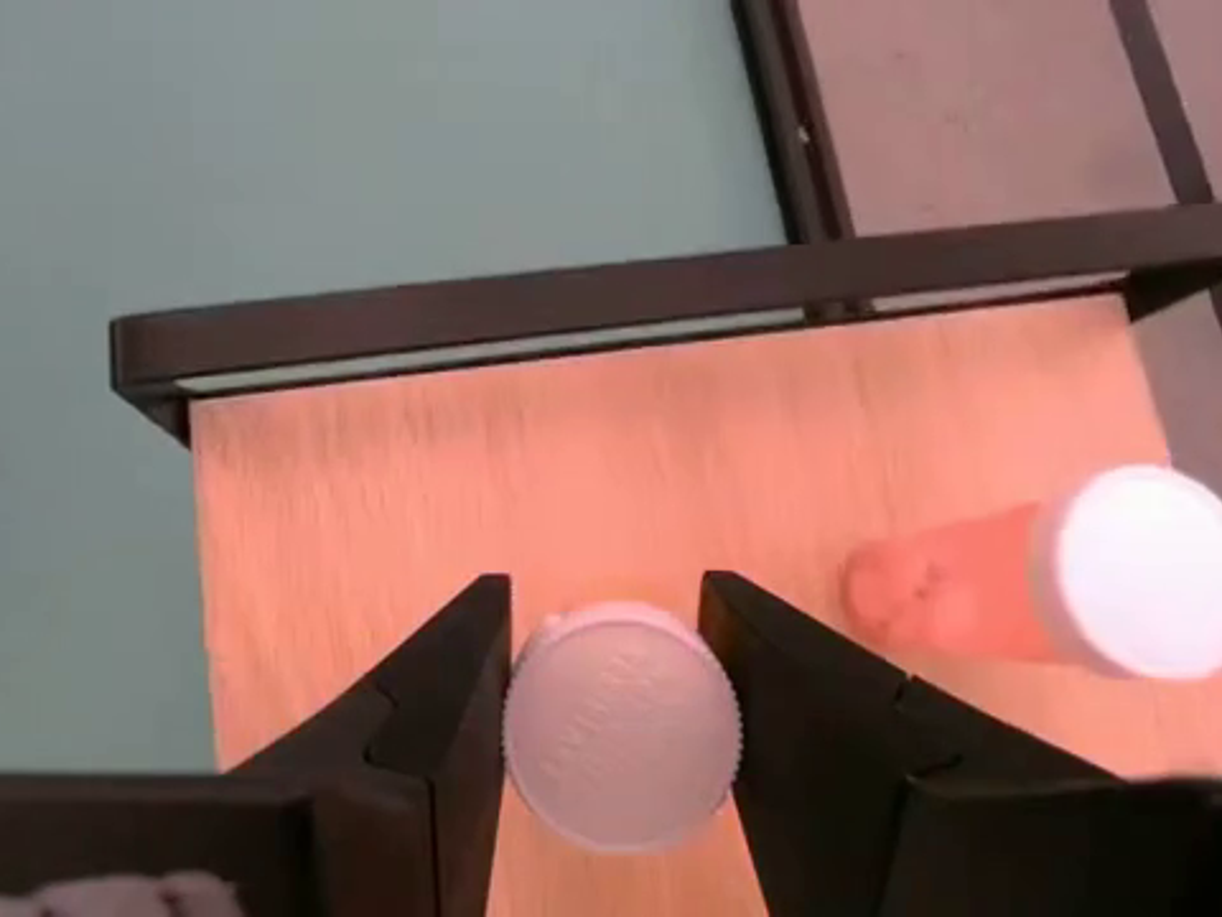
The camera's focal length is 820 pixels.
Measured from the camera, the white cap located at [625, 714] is eight centimetres away.
